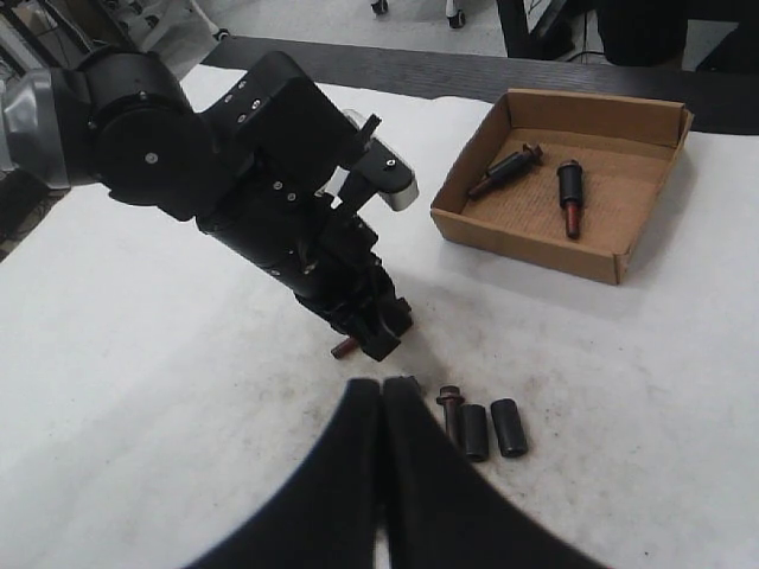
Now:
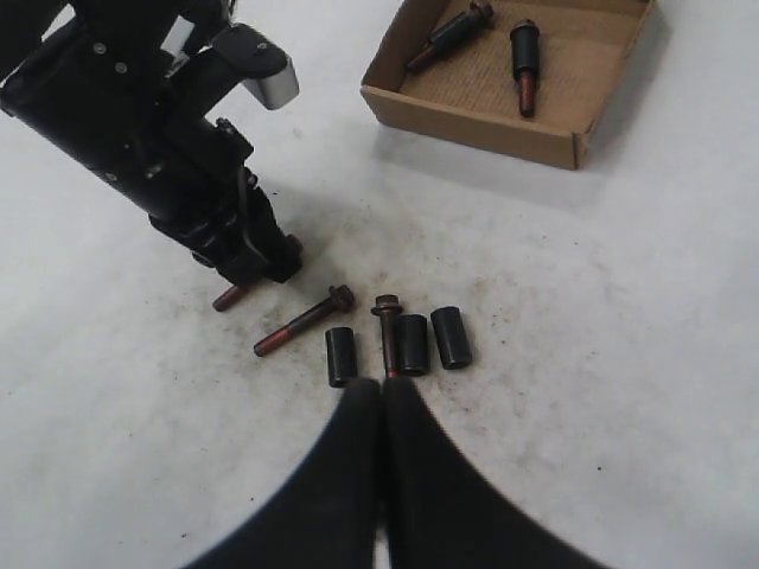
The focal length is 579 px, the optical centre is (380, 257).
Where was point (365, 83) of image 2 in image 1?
[434, 206]
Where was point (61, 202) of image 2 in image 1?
[163, 295]
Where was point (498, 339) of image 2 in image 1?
[551, 431]
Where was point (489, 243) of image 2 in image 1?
[541, 345]
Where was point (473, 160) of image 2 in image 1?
[526, 273]
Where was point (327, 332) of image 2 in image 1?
hidden
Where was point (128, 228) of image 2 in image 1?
[221, 319]
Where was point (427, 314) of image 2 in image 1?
[486, 405]
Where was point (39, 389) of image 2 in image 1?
[133, 459]
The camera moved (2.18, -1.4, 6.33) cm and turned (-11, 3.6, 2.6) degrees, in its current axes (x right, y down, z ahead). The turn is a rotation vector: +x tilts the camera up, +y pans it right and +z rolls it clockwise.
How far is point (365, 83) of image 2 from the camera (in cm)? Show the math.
Match in image 1: (434, 206)
Lens distortion: small
Corrected for the turn = (434, 206) rotated by (11, -3.6, -2.6) degrees = (394, 89)
Disparity in x = 394 - 365 = 29 px
Pixels from centre = 394 - 380 = 14 px
Depth = (focal length · move right - pixels from centre · move ahead) / disparity = (579 · 2.18 - 14 · 6.33) / 29 = (1262.22 - 88.62) / 29 = 1173.6 / 29 = 40.5 cm
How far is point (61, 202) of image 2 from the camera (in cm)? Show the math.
Match in image 1: (163, 295)
Lens distortion: small
Corrected for the turn = (163, 295) rotated by (11, -3.6, -2.6) degrees = (119, 194)
Disparity in x = 119 - 61 = 58 px
Pixels from centre = 119 - 380 = -261 px
Depth = (focal length · move right - pixels from centre · move ahead) / disparity = (579 · 2.18 - (-261) · 6.33) / 58 = (1262.22 - (-1652.13)) / 58 = 2914.35 / 58 = 50.2 cm
